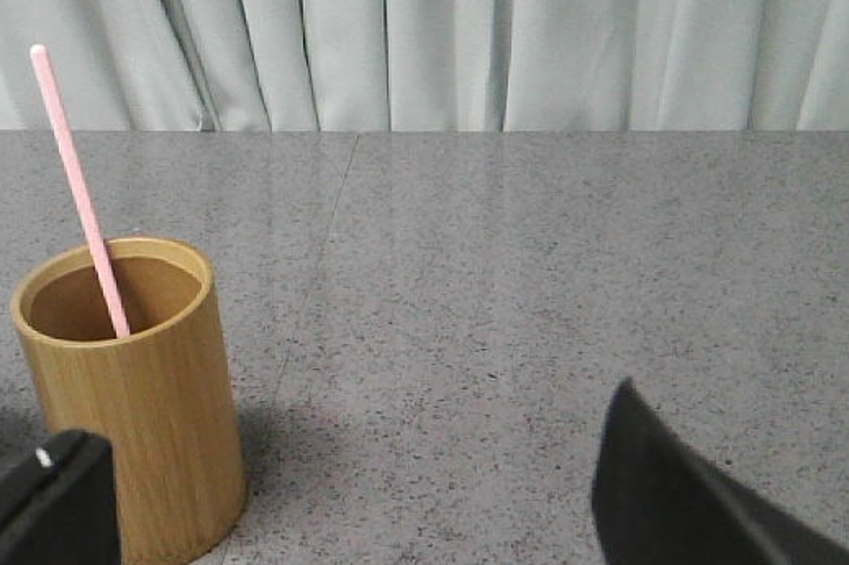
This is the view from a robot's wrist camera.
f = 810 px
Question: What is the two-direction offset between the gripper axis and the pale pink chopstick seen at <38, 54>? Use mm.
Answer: The in-plane displacement from the gripper axis to the pale pink chopstick seen at <38, 54> amounts to 131 mm to the left and 32 mm up.

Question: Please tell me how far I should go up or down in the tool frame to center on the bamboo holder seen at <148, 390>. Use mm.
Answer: The up/down offset of the bamboo holder seen at <148, 390> from the tool axis, in the end effector's frame, is 88 mm down.

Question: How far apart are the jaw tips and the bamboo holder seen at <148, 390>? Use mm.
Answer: The Euclidean distance from the gripper fingertips to the bamboo holder seen at <148, 390> is 215 mm.

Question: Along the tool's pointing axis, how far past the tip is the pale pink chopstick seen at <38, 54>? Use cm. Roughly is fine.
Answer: The along-axis distance from the fingertips to the pale pink chopstick seen at <38, 54> works out to 26 cm.

